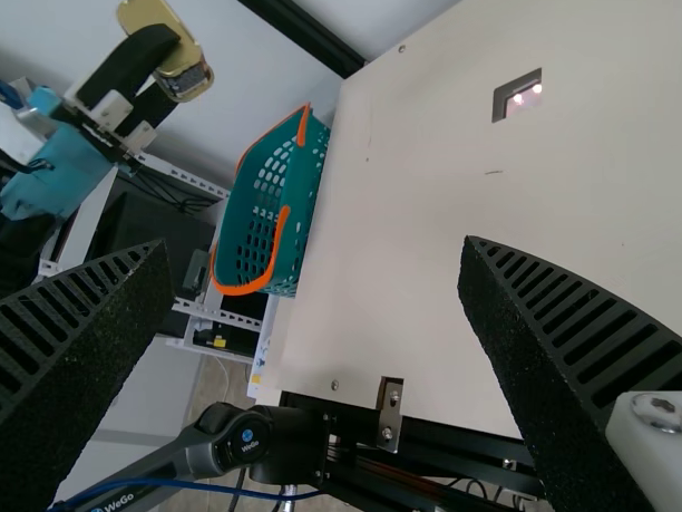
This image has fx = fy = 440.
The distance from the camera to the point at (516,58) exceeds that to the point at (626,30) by 10.4 cm.
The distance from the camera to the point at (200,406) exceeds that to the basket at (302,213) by 185.4 cm.
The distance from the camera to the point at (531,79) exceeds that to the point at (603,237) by 12.2 cm.
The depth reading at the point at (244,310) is 146.2 cm.
